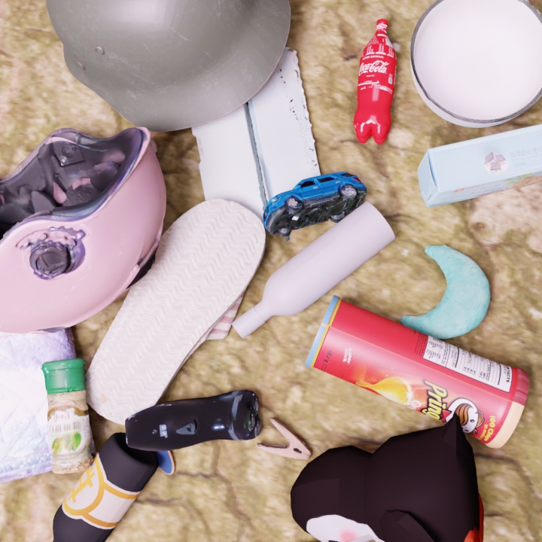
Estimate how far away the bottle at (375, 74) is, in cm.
77.6
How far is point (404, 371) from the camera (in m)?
0.672
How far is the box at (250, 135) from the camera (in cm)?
77.0
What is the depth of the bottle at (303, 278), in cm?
74.4
